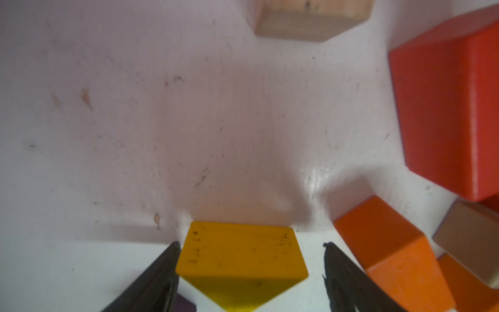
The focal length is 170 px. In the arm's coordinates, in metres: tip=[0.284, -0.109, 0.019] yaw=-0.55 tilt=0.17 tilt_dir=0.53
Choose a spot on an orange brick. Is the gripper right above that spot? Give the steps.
Orange brick: pixel (390, 247)
Spot straight below the gripper: (250, 252)
Error right in the image ~ 0.062 m
Error up in the image ~ 0.016 m
Image right, in the arm's axes = (cos(yaw), sin(yaw)) = (cos(-0.55), sin(-0.55)) = (0.853, -0.523)
Image up, in the arm's axes = (-sin(yaw), cos(yaw)) = (0.523, 0.853)
Move = error right * image right + error up * image up = 0.062 * (0.853, -0.523) + 0.016 * (0.523, 0.853) = (0.061, -0.019) m
Goal = tip + move = (0.284, -0.109) + (0.061, -0.019) = (0.345, -0.128) m
Distance to move = sqrt(0.061**2 + (-0.019)**2) = 0.064 m
Lined up (within 0.02 m)? 0.064 >= 0.02, so no
